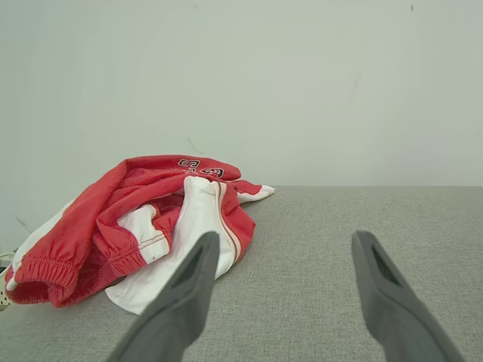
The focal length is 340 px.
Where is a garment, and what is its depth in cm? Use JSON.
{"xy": [112, 230], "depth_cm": 26.2}
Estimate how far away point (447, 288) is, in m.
0.257
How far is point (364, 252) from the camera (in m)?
0.094
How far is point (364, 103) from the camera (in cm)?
57.8
